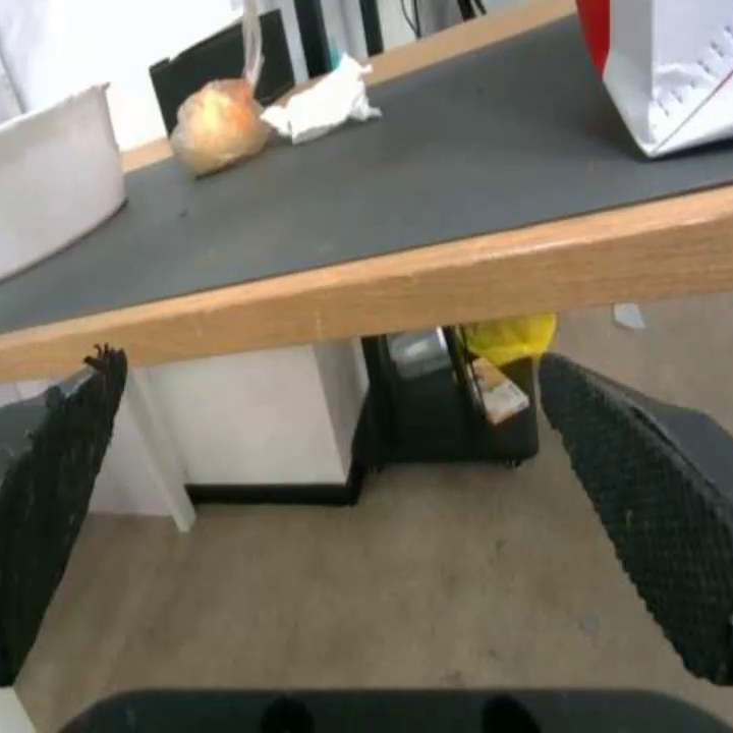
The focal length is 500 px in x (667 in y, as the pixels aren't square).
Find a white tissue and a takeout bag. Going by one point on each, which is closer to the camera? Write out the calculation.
White tissue: pixel (338, 100), depth ≈ 45.5 cm
Takeout bag: pixel (690, 67), depth ≈ 18.6 cm
Depths: 18.6 < 45.5
Closer: takeout bag
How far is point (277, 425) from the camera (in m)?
1.299
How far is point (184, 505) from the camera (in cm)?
144.0
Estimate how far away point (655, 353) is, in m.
1.269
